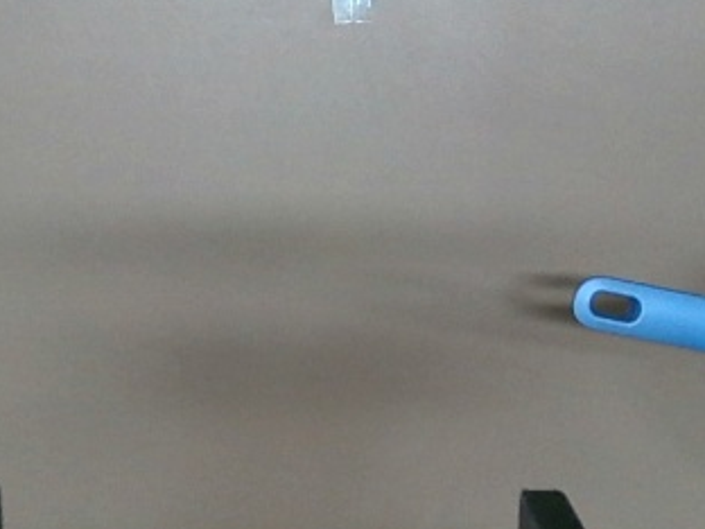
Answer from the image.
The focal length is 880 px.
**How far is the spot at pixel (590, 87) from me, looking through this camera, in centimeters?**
It's about 54.5 cm away.

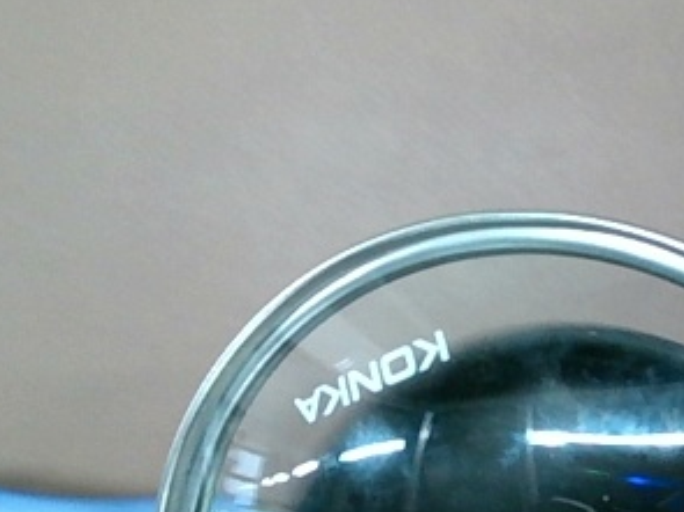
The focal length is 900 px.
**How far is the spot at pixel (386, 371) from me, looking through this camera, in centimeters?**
It's about 18.2 cm away.

